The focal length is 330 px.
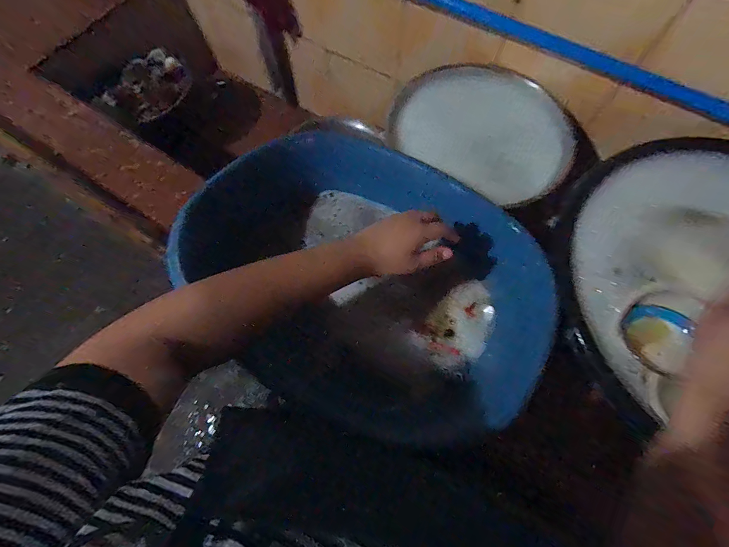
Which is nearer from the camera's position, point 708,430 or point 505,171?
point 708,430

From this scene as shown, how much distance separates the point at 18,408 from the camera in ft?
0.635

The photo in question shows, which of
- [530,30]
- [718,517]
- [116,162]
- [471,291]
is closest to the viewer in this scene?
[718,517]

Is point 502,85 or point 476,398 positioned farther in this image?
point 502,85

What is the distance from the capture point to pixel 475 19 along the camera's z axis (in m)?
0.571

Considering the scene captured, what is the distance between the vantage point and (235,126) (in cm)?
120.9

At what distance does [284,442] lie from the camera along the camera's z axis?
377 millimetres

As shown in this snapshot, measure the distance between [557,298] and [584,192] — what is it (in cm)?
17.6

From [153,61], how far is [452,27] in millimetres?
780

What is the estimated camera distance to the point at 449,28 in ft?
2.632

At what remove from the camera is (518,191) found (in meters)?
0.520

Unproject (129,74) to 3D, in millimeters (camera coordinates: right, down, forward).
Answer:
(-603, -509, 843)

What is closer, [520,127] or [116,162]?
[520,127]

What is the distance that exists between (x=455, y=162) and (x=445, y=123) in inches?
3.48

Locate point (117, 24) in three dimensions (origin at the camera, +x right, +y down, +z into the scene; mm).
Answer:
(-644, -652, 860)

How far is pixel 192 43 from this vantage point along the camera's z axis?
1.058 meters

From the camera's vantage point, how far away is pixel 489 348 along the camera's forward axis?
0.463 metres

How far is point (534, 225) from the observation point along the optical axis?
18.67 inches

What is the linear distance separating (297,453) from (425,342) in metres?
0.223

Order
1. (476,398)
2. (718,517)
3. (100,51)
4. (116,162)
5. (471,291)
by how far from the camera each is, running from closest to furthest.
1. (718,517)
2. (476,398)
3. (471,291)
4. (116,162)
5. (100,51)

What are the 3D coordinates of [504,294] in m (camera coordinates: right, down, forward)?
(0.203, 0.031, 0.478)

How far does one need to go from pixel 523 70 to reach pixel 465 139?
0.591 ft

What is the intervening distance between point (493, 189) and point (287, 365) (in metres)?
0.407
